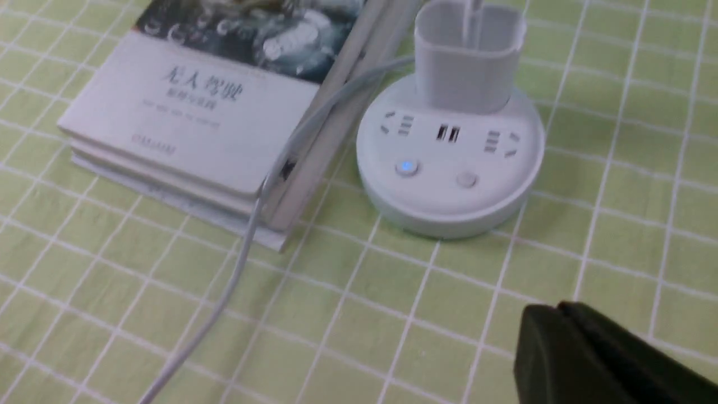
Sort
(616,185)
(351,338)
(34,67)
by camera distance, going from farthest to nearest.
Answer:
(34,67) > (616,185) > (351,338)

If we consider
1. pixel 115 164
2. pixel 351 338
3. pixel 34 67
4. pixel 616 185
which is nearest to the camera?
pixel 351 338

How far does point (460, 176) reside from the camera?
350 mm

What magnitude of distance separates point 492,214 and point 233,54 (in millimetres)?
247

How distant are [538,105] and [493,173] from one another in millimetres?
99

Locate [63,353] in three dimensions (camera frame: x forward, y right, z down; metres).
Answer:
(0.354, -0.212, 0.099)

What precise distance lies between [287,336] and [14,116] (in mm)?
342

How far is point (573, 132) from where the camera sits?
0.395m

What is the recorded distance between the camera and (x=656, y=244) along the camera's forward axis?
346mm

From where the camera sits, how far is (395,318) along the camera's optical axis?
341 millimetres

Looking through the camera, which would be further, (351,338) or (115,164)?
(115,164)

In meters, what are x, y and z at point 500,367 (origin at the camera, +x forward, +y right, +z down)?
(0.319, 0.082, 0.098)

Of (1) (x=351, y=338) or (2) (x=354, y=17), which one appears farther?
(2) (x=354, y=17)

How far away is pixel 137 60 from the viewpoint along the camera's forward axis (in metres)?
0.430

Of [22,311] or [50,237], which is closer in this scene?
[22,311]

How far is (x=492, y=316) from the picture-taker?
0.335 meters

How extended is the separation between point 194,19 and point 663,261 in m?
0.416

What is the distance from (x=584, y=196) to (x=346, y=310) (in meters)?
0.189

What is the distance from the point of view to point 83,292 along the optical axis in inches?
14.75

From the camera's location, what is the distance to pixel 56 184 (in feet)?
1.392

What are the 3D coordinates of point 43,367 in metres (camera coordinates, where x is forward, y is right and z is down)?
(0.351, -0.224, 0.107)

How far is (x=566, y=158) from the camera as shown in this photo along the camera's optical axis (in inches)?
15.15

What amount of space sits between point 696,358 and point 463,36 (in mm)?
249
